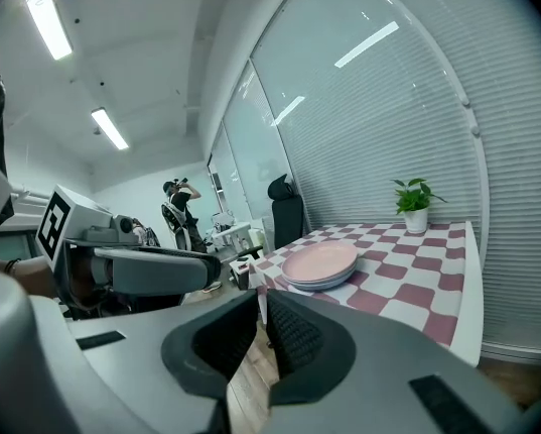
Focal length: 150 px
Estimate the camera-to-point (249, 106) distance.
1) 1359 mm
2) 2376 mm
1
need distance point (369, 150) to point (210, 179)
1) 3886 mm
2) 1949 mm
1
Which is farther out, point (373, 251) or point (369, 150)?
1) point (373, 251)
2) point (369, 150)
2
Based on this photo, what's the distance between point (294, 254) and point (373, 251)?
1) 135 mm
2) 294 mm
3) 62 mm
2
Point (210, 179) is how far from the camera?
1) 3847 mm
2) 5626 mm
1
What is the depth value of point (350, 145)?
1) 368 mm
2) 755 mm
2
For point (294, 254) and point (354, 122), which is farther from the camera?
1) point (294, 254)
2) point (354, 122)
2
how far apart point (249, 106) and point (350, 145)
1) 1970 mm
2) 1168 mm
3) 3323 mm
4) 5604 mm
2
